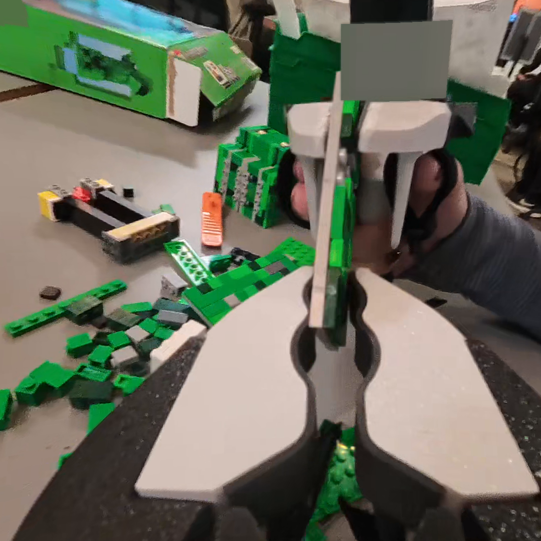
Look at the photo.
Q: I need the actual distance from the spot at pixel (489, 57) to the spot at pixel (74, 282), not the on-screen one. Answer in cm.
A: They're about 43.2 cm apart.
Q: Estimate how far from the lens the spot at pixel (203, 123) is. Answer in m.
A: Roughly 0.539 m from the viewpoint.
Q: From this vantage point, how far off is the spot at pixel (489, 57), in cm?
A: I'd say 39.9 cm.
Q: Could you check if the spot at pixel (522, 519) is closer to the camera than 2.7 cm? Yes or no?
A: No.
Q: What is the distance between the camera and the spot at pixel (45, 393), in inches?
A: Looks like 7.9 in.
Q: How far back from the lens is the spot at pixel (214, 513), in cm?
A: I'd say 6.1 cm.
